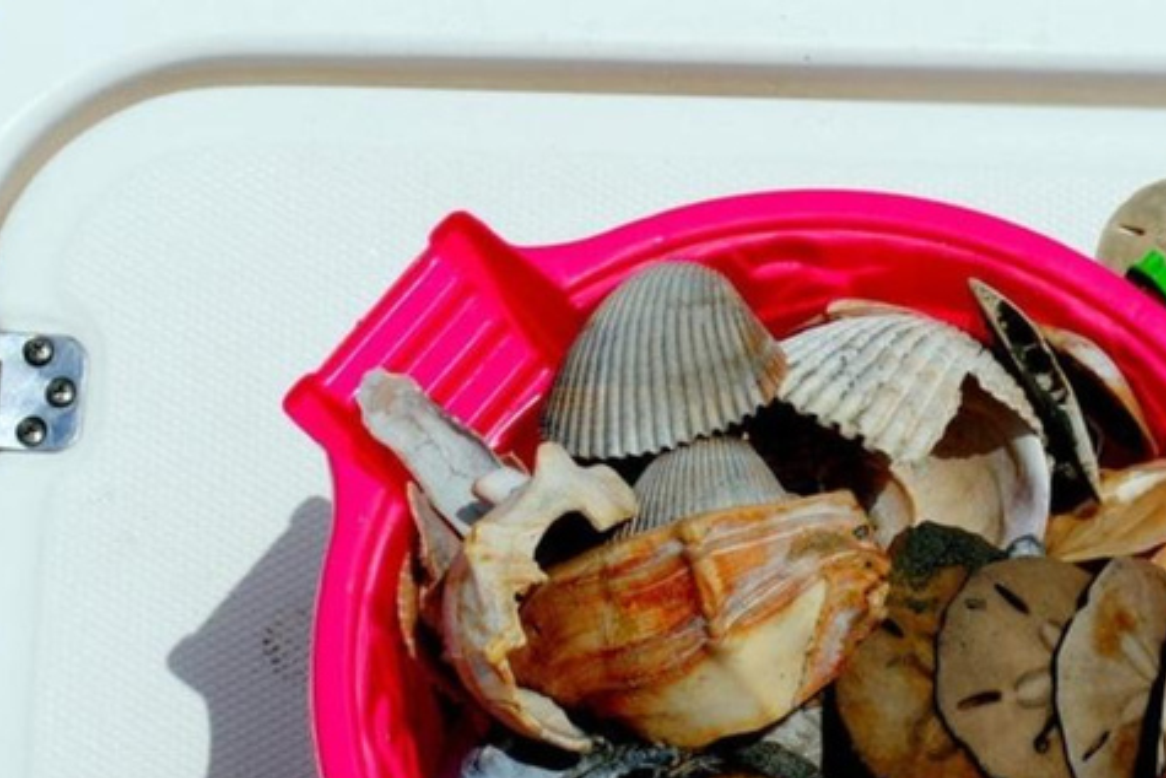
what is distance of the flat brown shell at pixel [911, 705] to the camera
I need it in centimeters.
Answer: ~77.3 centimeters.
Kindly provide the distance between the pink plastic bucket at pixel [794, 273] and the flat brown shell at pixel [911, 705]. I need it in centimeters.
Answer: ~13.9 centimeters.
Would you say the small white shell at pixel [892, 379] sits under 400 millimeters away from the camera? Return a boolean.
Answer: False
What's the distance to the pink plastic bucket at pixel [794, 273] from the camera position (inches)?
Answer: ~33.4 inches.
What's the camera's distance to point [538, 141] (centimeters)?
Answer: ~93.4 centimeters.
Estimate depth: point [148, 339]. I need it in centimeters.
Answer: ~91.9 centimeters.
